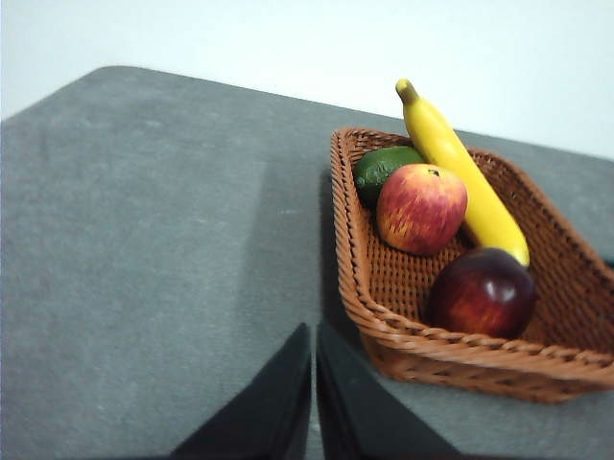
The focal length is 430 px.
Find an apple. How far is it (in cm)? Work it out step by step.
Pixel: (420, 210)
Opposite edges: (406, 251), (435, 166)
Size in pixels = sqrt((435 - 406)^2 + (251 - 166)^2) = 90 px
True size ≈ 7.2 cm
Depth = focal length * true size / size in pixels = 430 * 7.2 / 90 = 34.4 cm
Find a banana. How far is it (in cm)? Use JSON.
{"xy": [491, 225], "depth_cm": 36.2}
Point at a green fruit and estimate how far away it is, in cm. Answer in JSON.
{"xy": [374, 168], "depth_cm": 38.8}
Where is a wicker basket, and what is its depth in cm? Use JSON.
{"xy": [561, 359], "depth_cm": 22.1}
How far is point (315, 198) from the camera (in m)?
0.434
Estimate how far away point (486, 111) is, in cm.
72.2
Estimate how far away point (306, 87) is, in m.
0.695
